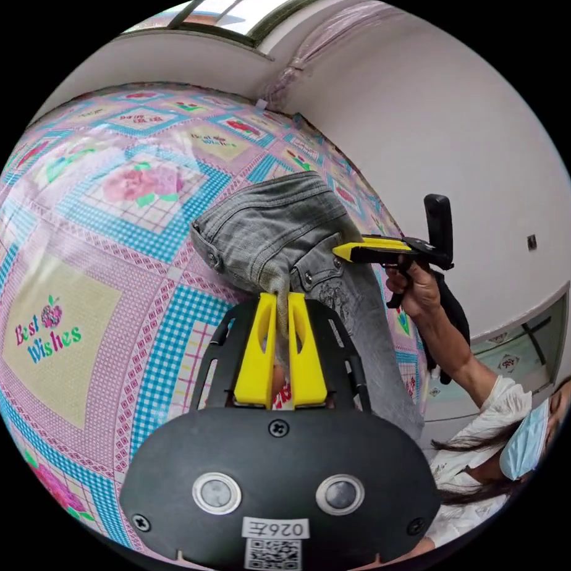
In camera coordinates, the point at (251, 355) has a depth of 8 centimeters.
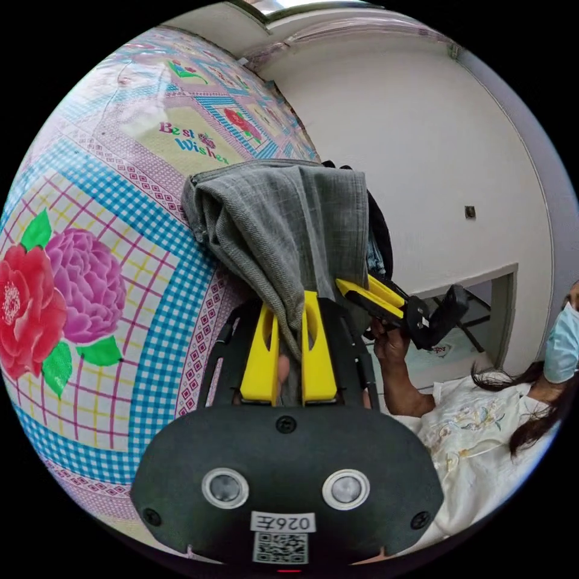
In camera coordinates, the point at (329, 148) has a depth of 83 centimeters.
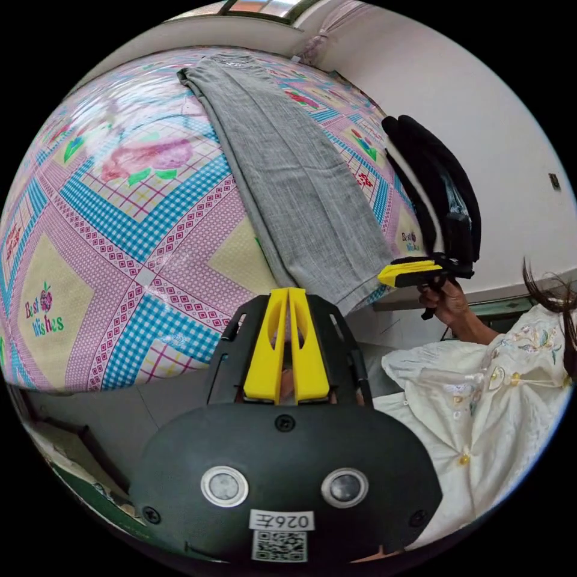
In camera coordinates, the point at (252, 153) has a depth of 20 centimeters.
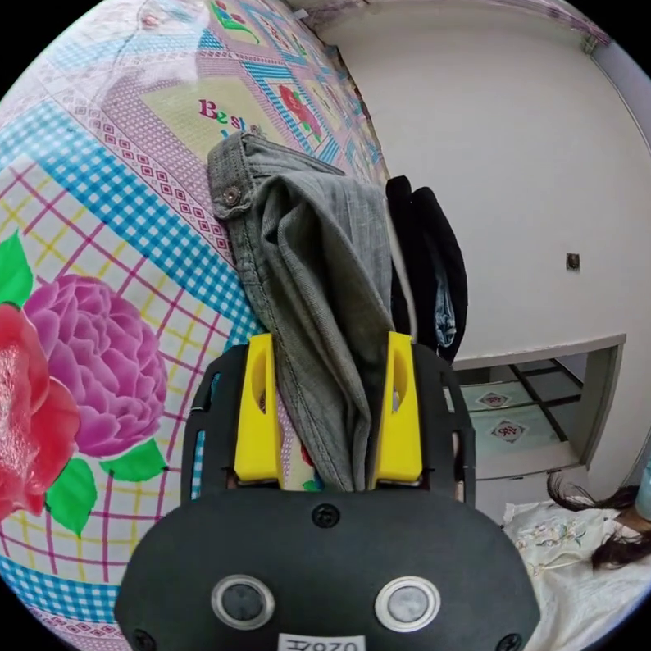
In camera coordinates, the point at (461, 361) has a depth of 95 centimeters.
